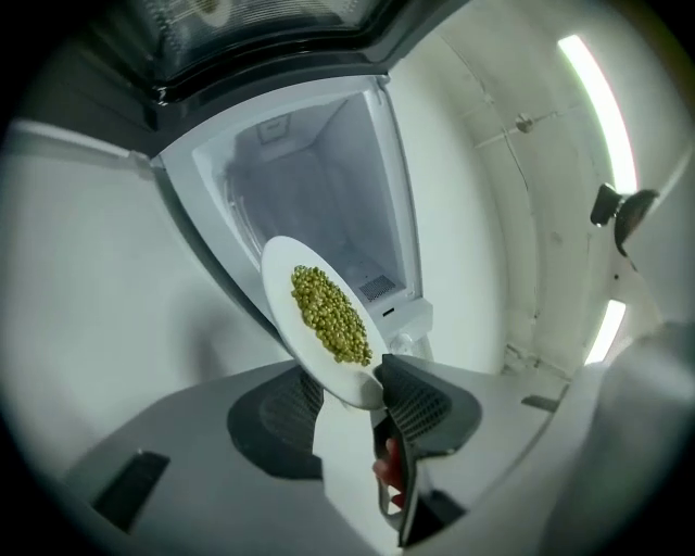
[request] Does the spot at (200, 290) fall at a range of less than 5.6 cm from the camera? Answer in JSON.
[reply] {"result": false}
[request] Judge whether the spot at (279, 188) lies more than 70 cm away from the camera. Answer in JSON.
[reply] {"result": false}
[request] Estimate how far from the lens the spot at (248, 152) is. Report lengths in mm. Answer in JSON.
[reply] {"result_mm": 221}
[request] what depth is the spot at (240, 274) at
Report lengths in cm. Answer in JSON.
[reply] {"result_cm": 16}
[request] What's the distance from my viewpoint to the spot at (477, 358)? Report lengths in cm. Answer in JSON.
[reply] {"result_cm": 191}
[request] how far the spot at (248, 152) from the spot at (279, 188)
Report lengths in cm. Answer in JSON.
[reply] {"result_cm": 13}
